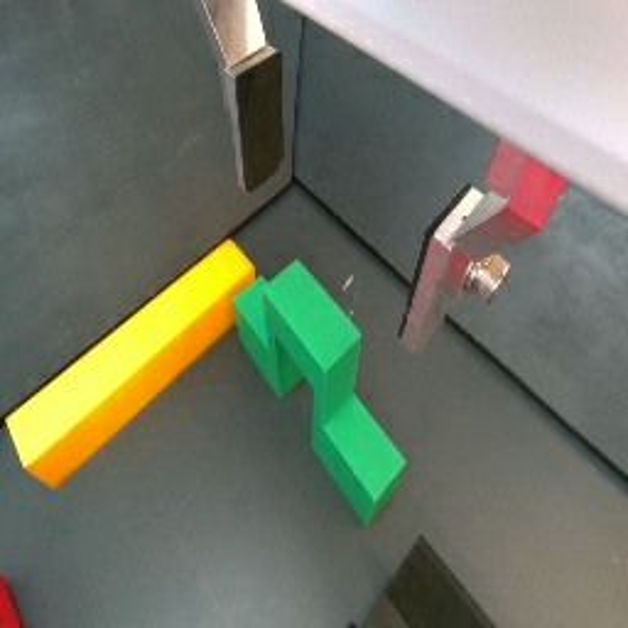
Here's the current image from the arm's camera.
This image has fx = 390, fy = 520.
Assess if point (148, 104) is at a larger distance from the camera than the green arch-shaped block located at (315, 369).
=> Yes
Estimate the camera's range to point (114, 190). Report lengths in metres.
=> ~0.341 metres
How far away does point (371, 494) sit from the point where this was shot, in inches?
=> ~9.5 inches
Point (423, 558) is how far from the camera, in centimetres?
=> ~23.3 centimetres
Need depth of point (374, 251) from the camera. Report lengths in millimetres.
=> ~400 millimetres
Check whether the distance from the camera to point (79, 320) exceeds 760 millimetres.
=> No
